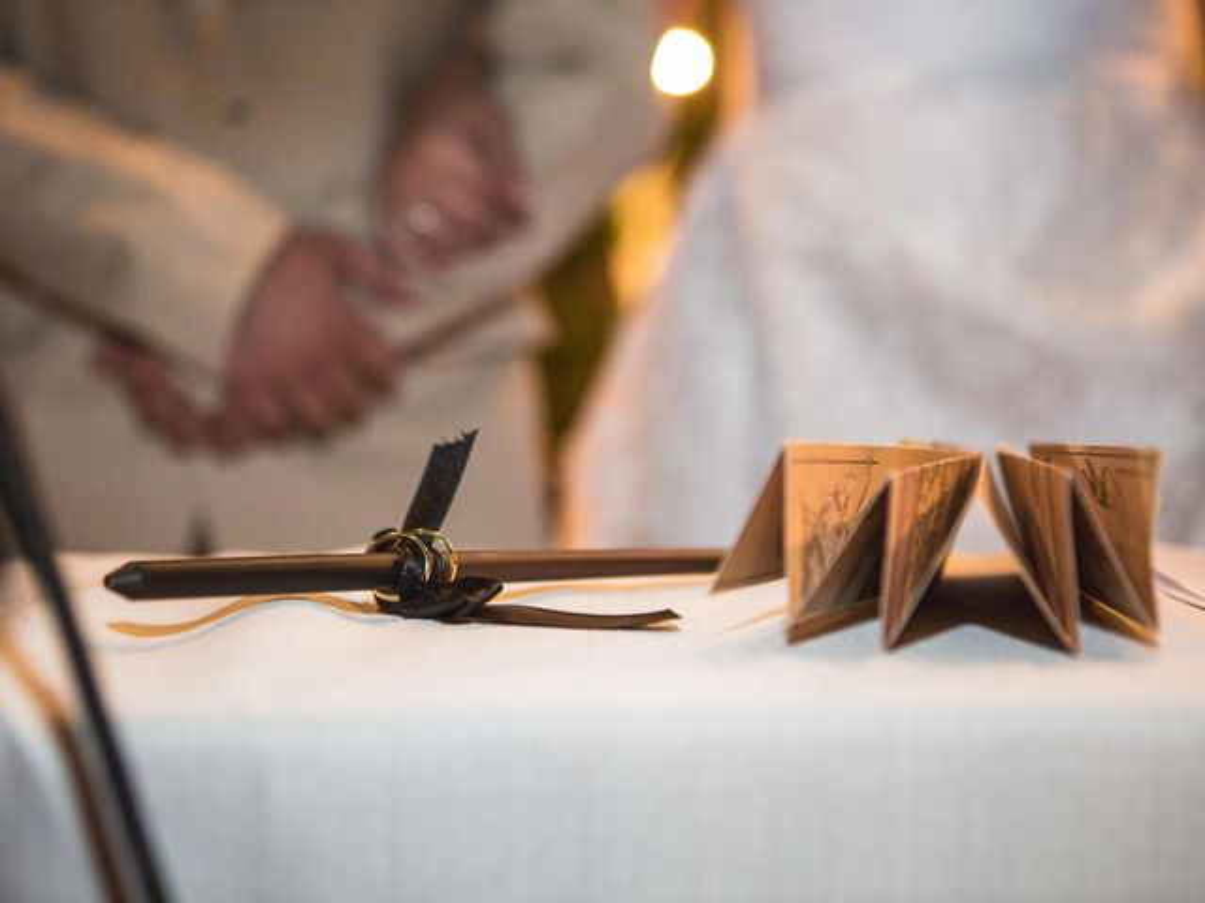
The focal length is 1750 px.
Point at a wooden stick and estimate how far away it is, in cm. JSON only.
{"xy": [388, 572], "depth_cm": 56.9}
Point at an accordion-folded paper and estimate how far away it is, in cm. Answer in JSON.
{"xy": [921, 514], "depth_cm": 54.3}
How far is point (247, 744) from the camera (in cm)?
51.4
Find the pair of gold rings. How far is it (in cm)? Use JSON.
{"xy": [420, 554], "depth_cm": 57.3}
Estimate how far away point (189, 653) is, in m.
0.551
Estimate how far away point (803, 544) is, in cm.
55.2
